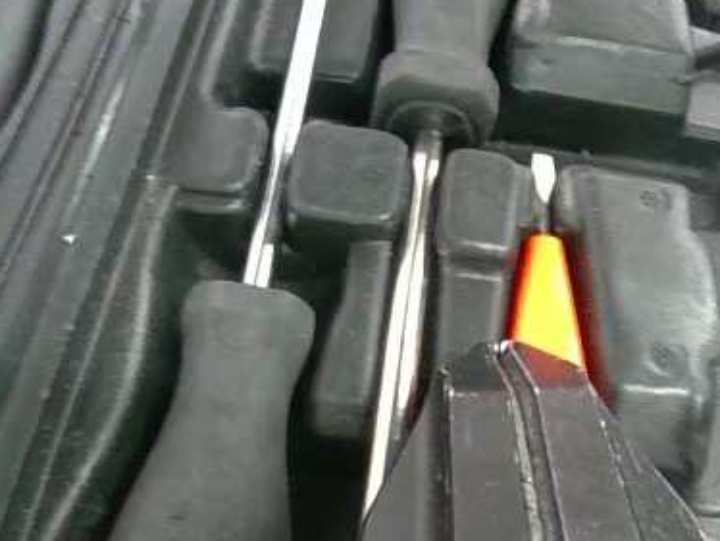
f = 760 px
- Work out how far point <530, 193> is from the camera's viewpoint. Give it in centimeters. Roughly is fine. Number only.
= 12
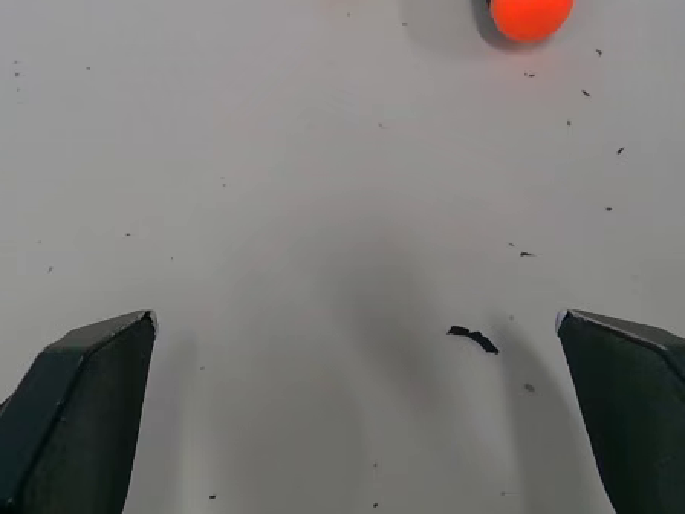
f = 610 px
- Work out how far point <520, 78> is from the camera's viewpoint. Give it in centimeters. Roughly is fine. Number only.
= 16
